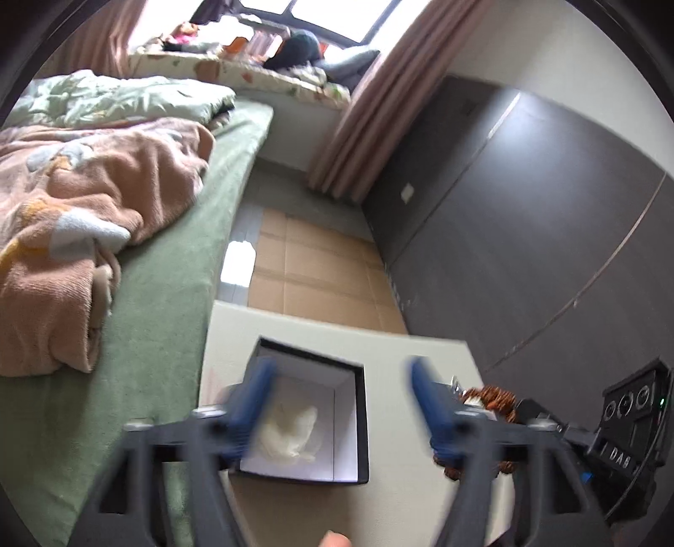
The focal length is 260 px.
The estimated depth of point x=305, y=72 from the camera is 120.6 cm.
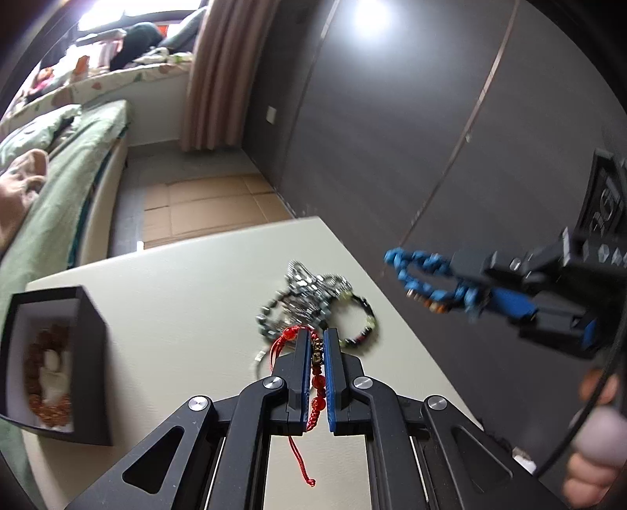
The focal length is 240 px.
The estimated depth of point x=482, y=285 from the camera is 11.0 cm.
